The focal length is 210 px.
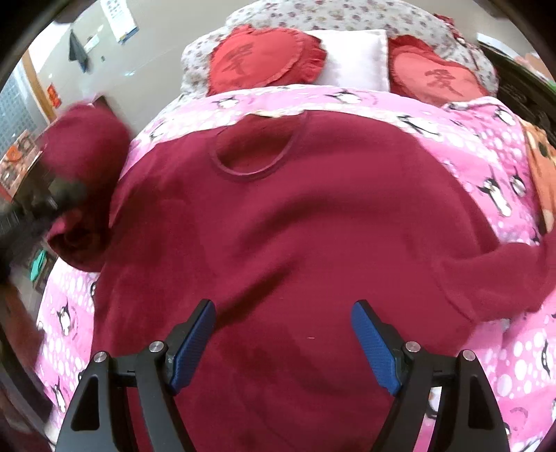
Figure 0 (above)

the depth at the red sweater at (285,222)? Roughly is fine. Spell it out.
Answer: Seventeen centimetres
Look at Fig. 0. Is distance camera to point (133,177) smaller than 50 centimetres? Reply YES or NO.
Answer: YES
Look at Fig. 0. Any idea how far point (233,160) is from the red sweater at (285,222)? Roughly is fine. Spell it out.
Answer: Eight centimetres
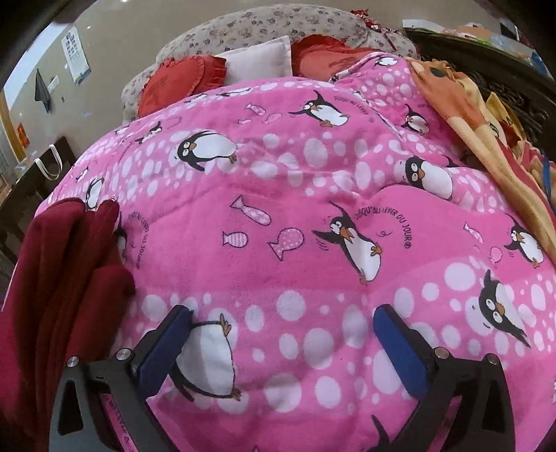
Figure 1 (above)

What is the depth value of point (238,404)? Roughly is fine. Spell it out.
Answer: Eight centimetres
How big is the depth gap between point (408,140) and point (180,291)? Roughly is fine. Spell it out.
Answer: Eleven centimetres
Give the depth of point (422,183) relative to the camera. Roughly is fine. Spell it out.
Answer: Thirteen centimetres
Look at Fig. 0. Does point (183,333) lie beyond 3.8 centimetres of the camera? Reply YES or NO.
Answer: YES
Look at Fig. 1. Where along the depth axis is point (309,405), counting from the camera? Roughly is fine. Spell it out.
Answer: Eight centimetres
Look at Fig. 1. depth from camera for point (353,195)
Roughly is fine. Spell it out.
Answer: Fifteen centimetres
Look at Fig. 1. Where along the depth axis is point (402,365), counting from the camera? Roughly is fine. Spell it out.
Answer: Seven centimetres
